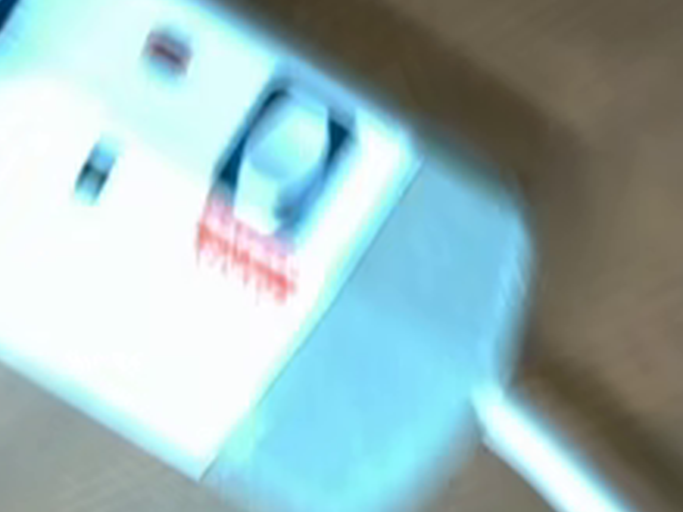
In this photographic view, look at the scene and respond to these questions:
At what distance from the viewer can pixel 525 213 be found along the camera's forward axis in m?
0.18

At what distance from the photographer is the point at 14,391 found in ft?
0.65

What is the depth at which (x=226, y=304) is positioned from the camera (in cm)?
15.9

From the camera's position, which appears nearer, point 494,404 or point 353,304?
point 353,304

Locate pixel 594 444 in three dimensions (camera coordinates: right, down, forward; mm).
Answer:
(46, 34, 192)

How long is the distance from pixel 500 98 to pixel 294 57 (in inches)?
1.45

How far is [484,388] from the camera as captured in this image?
164 mm

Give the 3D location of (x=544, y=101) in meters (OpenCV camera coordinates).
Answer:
(0.033, -0.025, 0.168)

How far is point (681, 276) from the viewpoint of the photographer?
0.18m

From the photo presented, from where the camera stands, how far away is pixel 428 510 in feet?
0.66

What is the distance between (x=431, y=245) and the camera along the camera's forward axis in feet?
0.52

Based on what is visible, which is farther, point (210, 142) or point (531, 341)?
point (531, 341)

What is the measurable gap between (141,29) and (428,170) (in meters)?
0.05

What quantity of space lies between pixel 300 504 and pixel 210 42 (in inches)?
3.11

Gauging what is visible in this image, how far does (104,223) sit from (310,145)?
0.03m

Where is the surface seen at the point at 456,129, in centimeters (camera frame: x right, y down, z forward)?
(1.9, -2.1, 17.1)

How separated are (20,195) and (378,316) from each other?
0.06 metres

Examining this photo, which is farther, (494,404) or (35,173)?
(494,404)

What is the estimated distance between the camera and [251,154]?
152 millimetres

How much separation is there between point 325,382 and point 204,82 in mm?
51

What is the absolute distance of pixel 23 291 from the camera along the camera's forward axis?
6.37 inches
